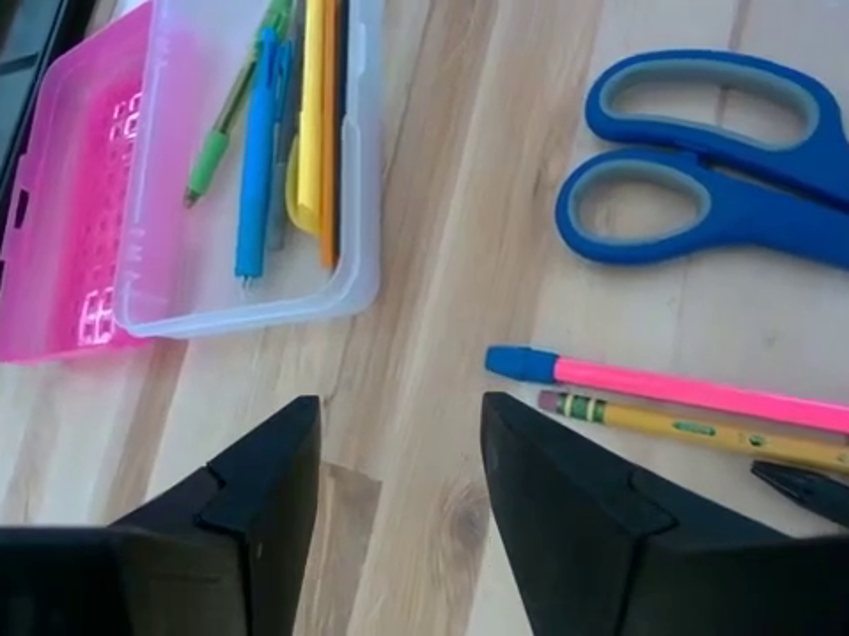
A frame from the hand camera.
In the gripper's frame, what is the left/right and up/down move toward the yellow pencil seen at [667, 424]?
8.2 cm right and 3.0 cm down
Should the hand be moved left or right to match up with the pink pencil seen at [702, 397]?
right
How much approach distance remains between the fingertips and the pink pencil seen at [702, 397]?
around 5.0 cm
